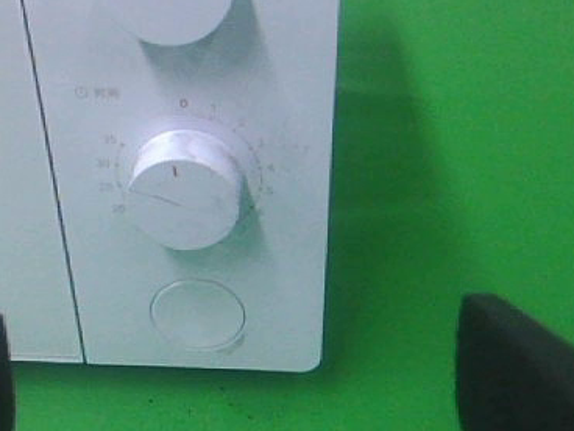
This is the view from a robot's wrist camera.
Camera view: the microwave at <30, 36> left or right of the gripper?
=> left
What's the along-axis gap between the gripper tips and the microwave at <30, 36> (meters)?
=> Looks like 0.134 meters.
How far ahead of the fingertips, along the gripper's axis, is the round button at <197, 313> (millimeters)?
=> Around 148 millimeters forward.
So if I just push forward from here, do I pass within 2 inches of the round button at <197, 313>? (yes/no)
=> no
